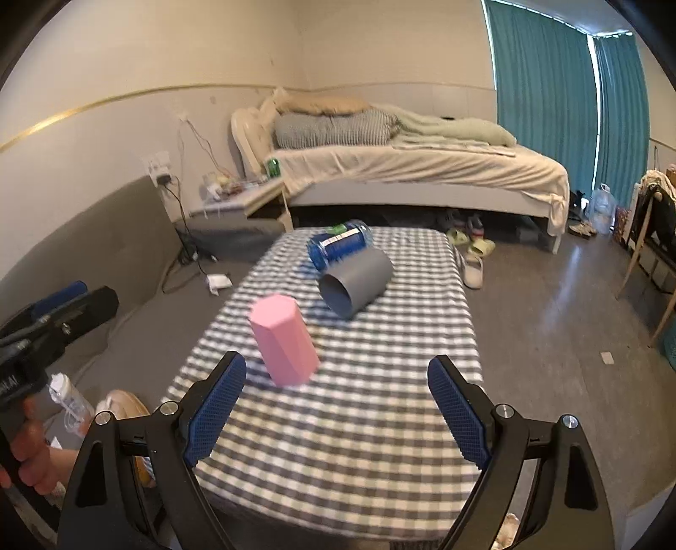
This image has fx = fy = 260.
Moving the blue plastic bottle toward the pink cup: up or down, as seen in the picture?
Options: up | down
down
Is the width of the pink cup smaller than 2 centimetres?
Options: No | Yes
No
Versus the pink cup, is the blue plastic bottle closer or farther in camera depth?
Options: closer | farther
farther
